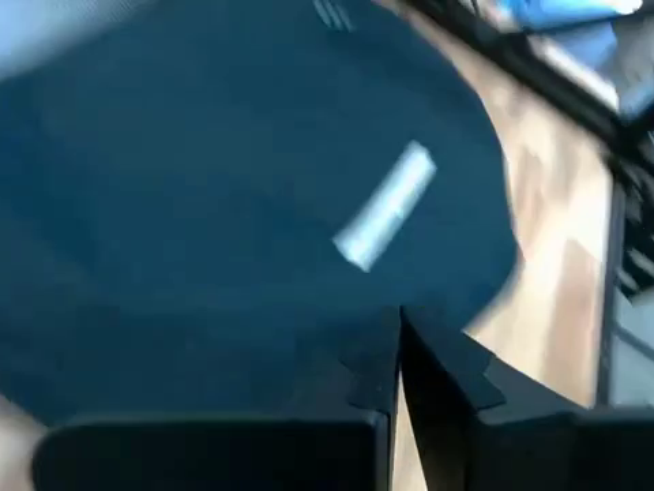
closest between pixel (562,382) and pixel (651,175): pixel (562,382)
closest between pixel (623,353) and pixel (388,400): pixel (388,400)
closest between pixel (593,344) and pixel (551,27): pixel (593,344)
